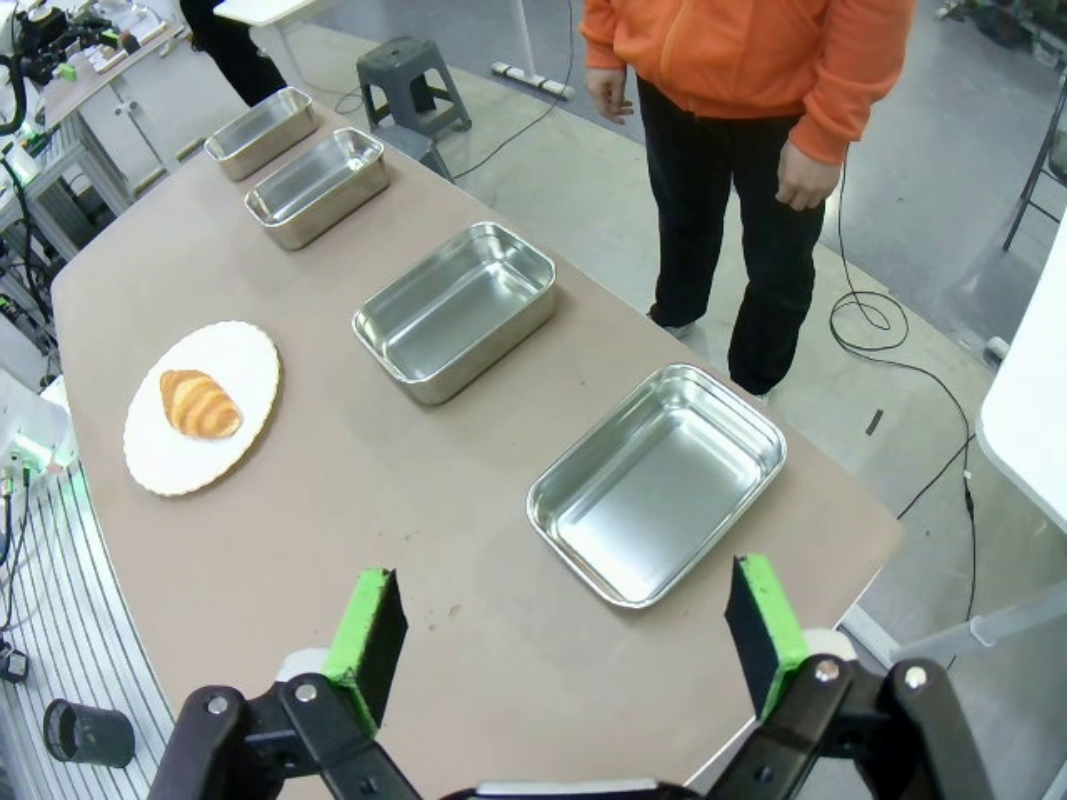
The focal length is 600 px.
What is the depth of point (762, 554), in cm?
43.9
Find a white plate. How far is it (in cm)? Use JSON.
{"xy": [172, 462], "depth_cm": 57.2}
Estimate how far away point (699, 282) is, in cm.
142.0
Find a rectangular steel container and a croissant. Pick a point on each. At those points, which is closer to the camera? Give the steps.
Rectangular steel container: at (657, 482), depth ≈ 48.3 cm
Croissant: at (202, 412), depth ≈ 56.2 cm
Comparison: 48.3 < 56.2
Answer: rectangular steel container
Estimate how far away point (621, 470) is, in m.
0.490
